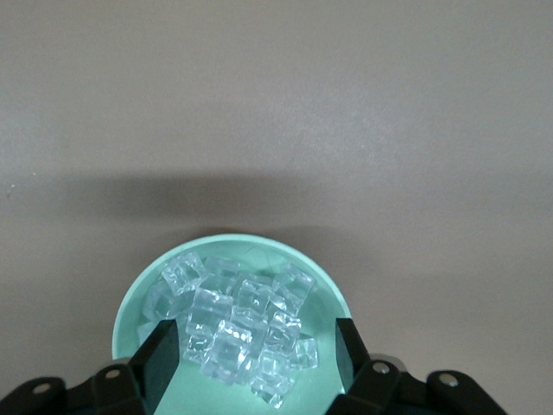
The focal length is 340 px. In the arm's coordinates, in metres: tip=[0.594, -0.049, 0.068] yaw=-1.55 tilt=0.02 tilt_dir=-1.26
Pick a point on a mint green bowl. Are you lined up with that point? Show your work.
Mint green bowl: at (193, 393)
Where the gripper would land: (259, 293)
Offset right in the picture ≈ -0.043 m
Offset up in the picture ≈ -0.063 m
Picture right, in the arm's axes = (cos(yaw), sin(yaw)) = (cos(-1.55), sin(-1.55)) = (0.021, -1.000)
Picture up, in the arm's axes = (-sin(yaw), cos(yaw)) = (1.000, 0.021)
Move = offset right * picture right + offset up * picture up = -0.043 * (0.021, -1.000) + (-0.063) * (1.000, 0.021) = (-0.064, 0.042) m
Goal = tip + move = (0.594, -0.049) + (-0.064, 0.042) = (0.530, -0.007) m
Distance to move = sqrt((-0.064)^2 + 0.042^2) = 0.077 m
Lined up (within 0.02 m)? 0.077 >= 0.02, so no
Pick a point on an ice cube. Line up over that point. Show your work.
Ice cube: at (285, 326)
Where the gripper would land: (259, 293)
Offset right in the picture ≈ 0.017 m
Offset up in the picture ≈ -0.021 m
Picture right, in the arm's axes = (cos(yaw), sin(yaw)) = (cos(-1.55), sin(-1.55)) = (0.021, -1.000)
Picture up, in the arm's axes = (-sin(yaw), cos(yaw)) = (1.000, 0.021)
Move = offset right * picture right + offset up * picture up = 0.017 * (0.021, -1.000) + (-0.021) * (1.000, 0.021) = (-0.021, -0.017) m
Goal = tip + move = (0.594, -0.049) + (-0.021, -0.017) = (0.573, -0.066) m
Distance to move = sqrt((-0.021)^2 + (-0.017)^2) = 0.027 m
Lined up to begin with (within 0.02 m)? 0.027 >= 0.02, so no
